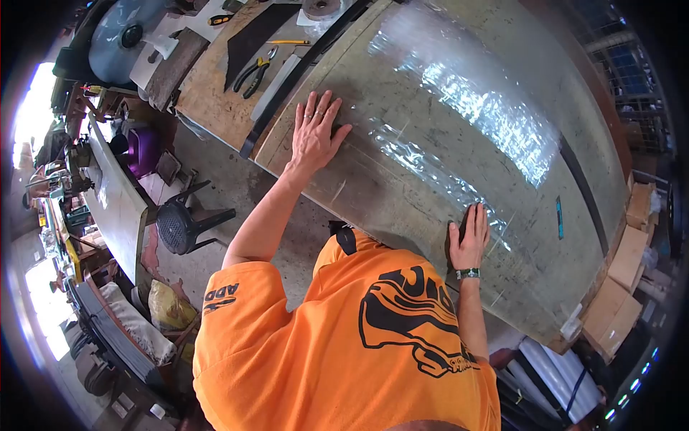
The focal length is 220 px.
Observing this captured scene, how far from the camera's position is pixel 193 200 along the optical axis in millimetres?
1366

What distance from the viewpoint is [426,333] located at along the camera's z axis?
0.715 feet

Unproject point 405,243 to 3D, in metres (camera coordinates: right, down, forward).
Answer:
(0.136, 0.073, 0.512)

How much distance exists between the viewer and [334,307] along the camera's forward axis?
9.10 inches

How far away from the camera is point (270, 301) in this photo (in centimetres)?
24.7

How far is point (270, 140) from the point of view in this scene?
0.47 m

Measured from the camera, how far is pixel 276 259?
1.41m

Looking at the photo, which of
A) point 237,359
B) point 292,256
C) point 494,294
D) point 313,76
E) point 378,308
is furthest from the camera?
point 292,256

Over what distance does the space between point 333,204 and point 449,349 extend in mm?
377

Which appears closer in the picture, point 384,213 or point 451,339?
point 451,339

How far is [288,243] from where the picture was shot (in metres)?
1.41

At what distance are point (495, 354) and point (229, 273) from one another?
255.4 cm

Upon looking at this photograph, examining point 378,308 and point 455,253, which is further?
point 455,253

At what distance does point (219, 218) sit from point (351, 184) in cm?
110.4

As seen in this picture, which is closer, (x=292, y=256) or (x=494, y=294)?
(x=494, y=294)

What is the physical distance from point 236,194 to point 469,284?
140.6 centimetres

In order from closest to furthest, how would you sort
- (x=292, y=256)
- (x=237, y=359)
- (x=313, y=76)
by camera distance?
(x=237, y=359) → (x=313, y=76) → (x=292, y=256)

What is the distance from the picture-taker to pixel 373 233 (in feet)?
1.69

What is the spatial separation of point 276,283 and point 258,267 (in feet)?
0.13

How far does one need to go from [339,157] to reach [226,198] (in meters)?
1.20

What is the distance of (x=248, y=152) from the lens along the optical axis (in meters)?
0.48

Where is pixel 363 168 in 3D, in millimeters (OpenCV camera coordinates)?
(32, -96, 478)

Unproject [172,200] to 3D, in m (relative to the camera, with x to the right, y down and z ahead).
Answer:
(-0.986, -0.066, 0.943)
